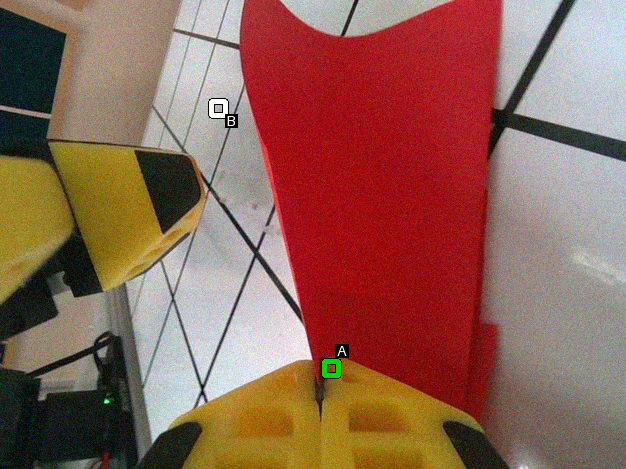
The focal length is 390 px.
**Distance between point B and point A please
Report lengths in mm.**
265 mm

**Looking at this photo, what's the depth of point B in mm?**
300 mm

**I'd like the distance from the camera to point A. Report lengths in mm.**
83 mm

